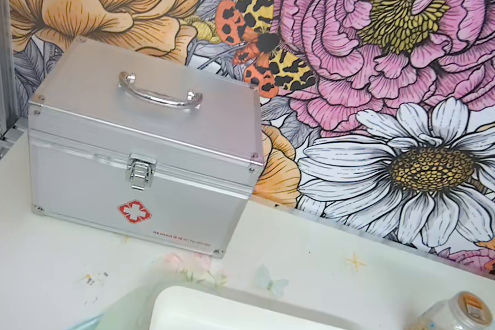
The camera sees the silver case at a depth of 40.2 centimeters.
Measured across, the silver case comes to 24.7 centimeters.
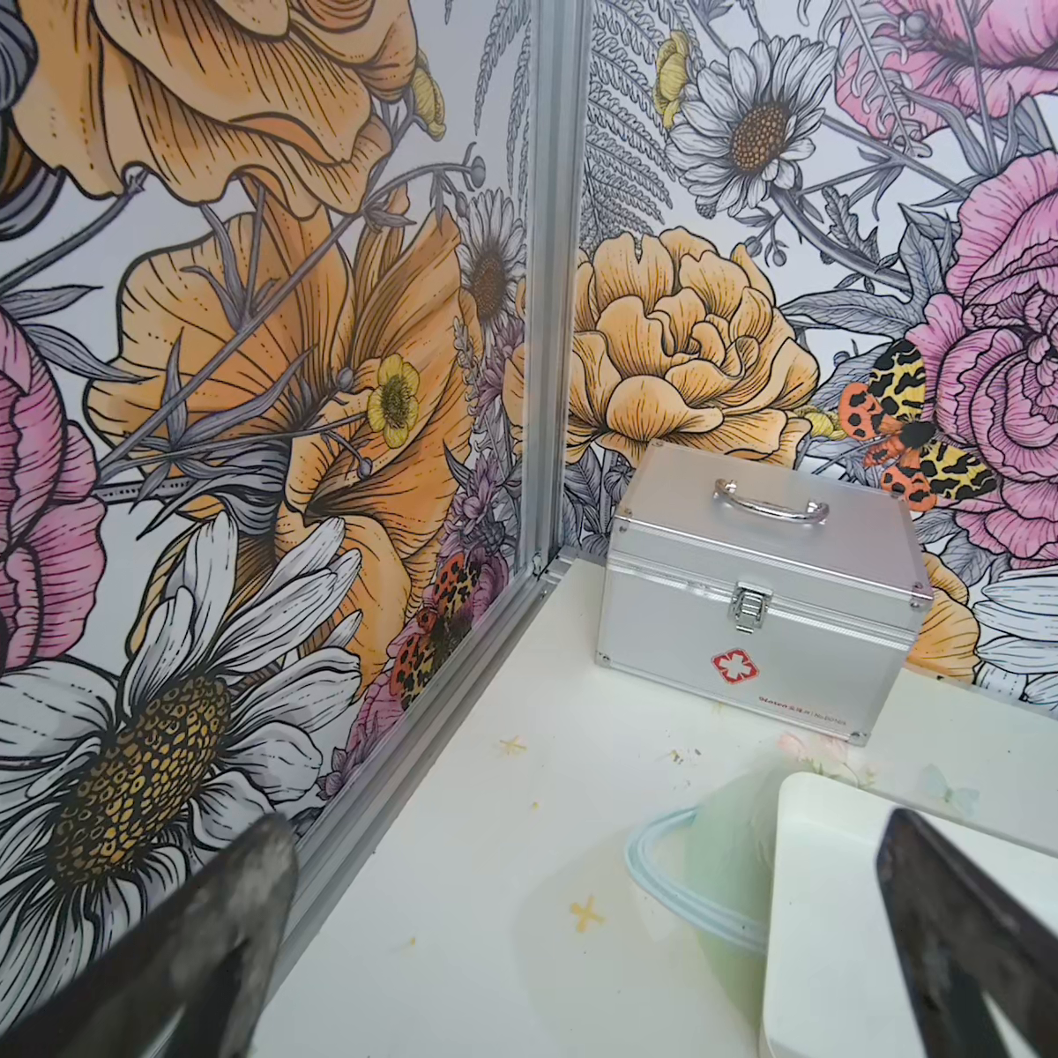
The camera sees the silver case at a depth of 48.7 centimeters.
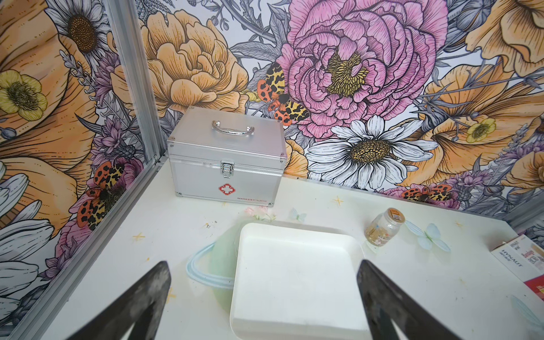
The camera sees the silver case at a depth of 39.9 centimeters.
